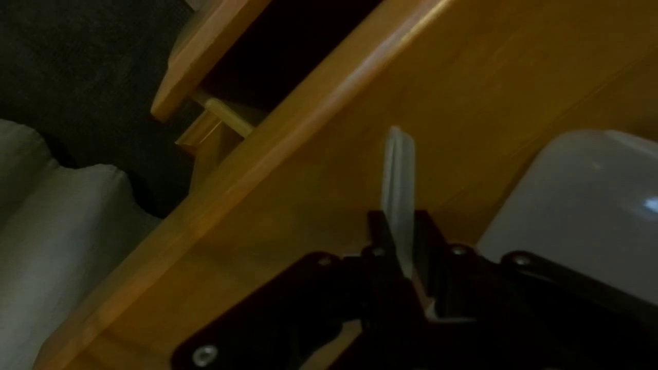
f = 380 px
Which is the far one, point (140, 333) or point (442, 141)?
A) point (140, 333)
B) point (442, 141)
A

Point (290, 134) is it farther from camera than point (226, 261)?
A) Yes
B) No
B

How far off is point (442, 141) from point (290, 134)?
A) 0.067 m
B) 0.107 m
A

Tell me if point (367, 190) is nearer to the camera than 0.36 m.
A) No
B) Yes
B

